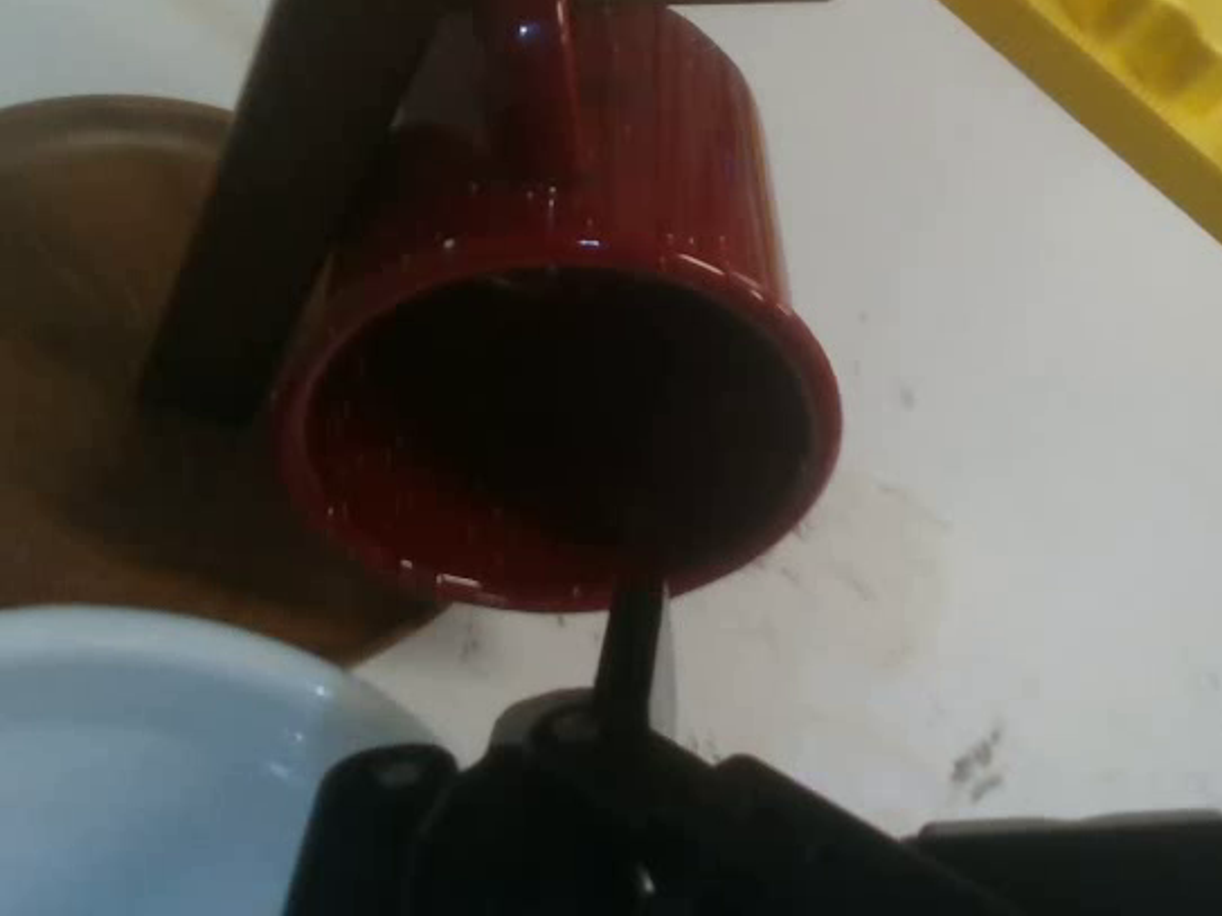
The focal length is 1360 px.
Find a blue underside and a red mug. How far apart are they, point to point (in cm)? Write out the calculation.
Blue underside: pixel (160, 737), depth ≈ 21.4 cm
Red mug: pixel (656, 131), depth ≈ 23.3 cm
Offset across the image ≈ 12.4 cm
Depth offset = 23.3 − 21.4 = 1.9 cm
Distance = √(offset across the image² + depth offset²) = √(12.4² + 1.9²) = 12.5 cm
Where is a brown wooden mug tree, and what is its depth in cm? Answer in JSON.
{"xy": [313, 84], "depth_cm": 21.9}
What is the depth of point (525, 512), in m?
0.279
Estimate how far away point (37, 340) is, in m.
0.283
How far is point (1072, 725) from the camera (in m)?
0.385
